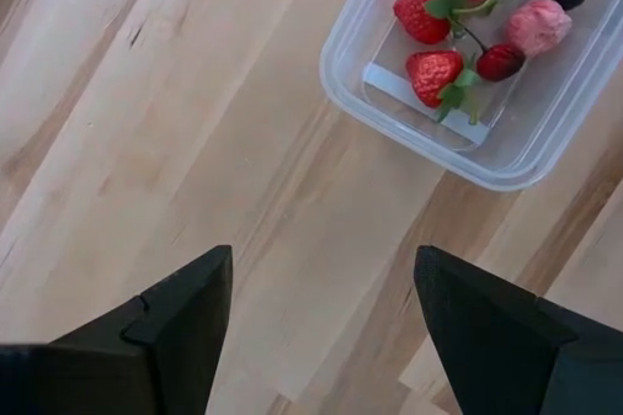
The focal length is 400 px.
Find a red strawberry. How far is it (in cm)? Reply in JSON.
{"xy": [434, 68], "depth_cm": 21.4}
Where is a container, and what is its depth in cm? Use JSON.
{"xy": [502, 152], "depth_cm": 23.6}
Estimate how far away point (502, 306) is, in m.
0.07
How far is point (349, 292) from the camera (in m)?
0.25
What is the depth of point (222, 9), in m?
0.25
